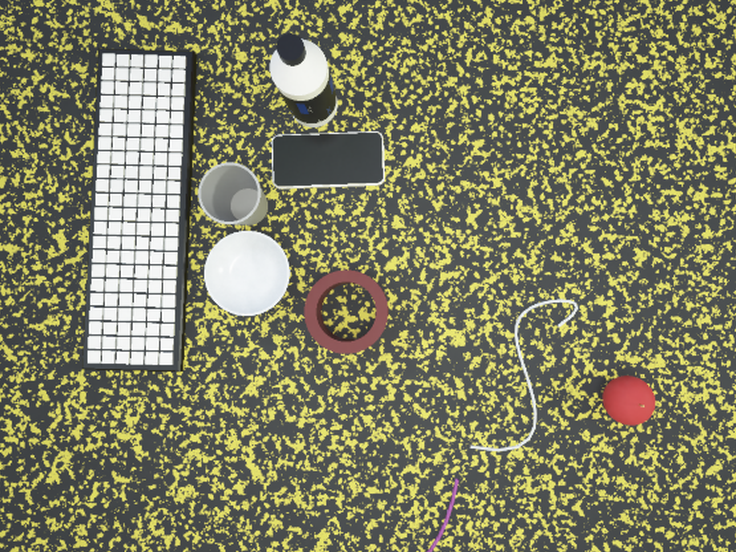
**Of the phone at (328, 159) and the bottle at (304, 80), is the latter farther from the camera?**
no

**Distance from the phone at (328, 159) to the bottle at (304, 80)?**
12.8 centimeters

**What's the 3D distance the cup at (232, 195) to the keyboard at (139, 211)?**
12.3 centimeters

**What distance separates the keyboard at (139, 211) from the camera?**
69.1 centimeters

**How far off is the cup at (232, 195) from whoever took this picture?**
69.6 centimeters

